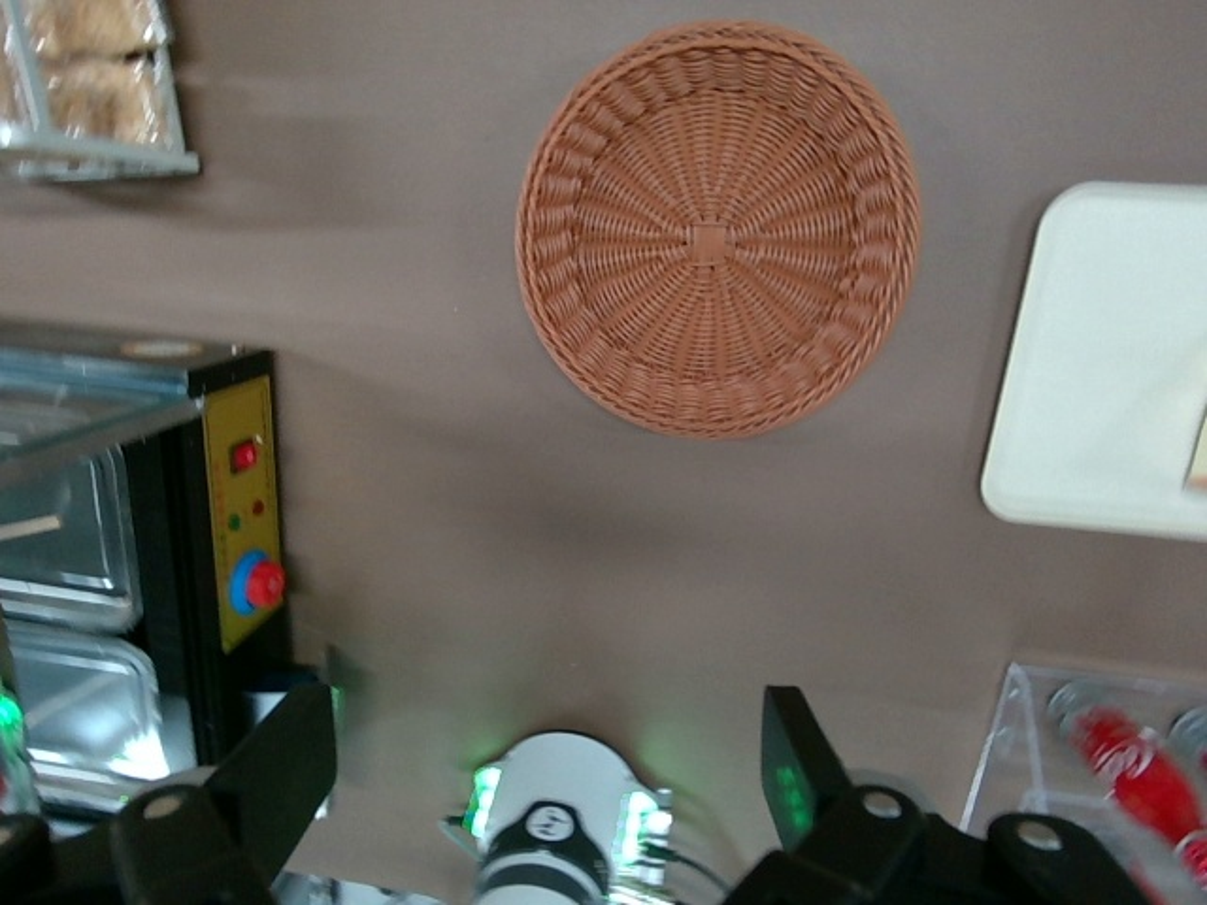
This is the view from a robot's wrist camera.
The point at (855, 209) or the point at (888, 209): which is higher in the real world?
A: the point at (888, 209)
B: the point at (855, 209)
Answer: A: the point at (888, 209)
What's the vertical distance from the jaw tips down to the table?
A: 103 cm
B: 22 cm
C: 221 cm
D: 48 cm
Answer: D: 48 cm
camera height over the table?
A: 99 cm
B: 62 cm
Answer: B: 62 cm
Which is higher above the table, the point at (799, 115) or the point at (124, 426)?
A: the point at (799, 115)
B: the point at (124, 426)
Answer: B: the point at (124, 426)
